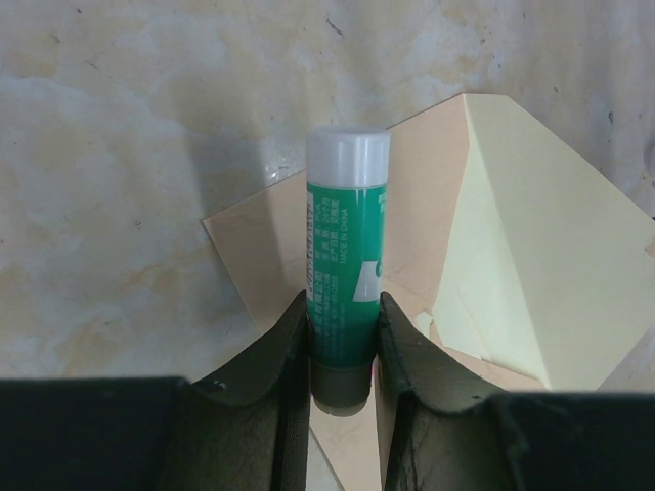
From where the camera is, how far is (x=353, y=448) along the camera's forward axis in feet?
0.558

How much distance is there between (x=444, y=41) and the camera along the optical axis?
166mm

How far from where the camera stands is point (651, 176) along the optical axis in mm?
238

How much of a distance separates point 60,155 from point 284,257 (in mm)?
69

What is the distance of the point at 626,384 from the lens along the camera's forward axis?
0.254 m

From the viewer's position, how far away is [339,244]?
0.103 meters

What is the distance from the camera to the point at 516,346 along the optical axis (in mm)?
205

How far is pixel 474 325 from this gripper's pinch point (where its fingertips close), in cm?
7.3

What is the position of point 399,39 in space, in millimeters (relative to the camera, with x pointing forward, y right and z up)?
(157, 26, 74)

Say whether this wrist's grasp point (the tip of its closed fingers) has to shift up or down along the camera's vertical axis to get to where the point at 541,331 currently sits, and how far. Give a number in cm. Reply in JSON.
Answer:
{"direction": "down", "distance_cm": 2.2}

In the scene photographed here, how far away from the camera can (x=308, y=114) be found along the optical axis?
0.480ft

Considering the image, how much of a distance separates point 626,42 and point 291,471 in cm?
25.0

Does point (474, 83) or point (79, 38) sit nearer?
point (79, 38)

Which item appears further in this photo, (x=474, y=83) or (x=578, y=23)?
(x=578, y=23)

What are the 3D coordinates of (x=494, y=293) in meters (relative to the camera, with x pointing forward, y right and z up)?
(0.194, 0.074, -0.021)

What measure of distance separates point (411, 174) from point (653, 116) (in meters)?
0.166

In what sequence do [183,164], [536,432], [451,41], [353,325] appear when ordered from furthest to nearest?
[451,41] > [183,164] > [353,325] > [536,432]

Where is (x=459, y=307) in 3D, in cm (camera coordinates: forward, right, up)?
(18.4, 5.6, -2.6)

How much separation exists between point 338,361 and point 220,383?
4.2 centimetres

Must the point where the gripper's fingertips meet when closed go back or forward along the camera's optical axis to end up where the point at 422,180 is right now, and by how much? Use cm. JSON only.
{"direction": "forward", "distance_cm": 2.0}

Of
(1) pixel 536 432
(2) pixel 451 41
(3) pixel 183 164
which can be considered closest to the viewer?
(1) pixel 536 432

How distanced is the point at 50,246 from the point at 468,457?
0.383 feet

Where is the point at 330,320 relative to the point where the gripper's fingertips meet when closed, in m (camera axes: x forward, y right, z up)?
(-0.038, -0.005, 0.001)

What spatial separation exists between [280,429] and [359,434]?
11.0 centimetres

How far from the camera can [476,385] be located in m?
0.080

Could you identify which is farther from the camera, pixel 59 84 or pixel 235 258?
pixel 235 258

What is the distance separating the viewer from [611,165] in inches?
8.68
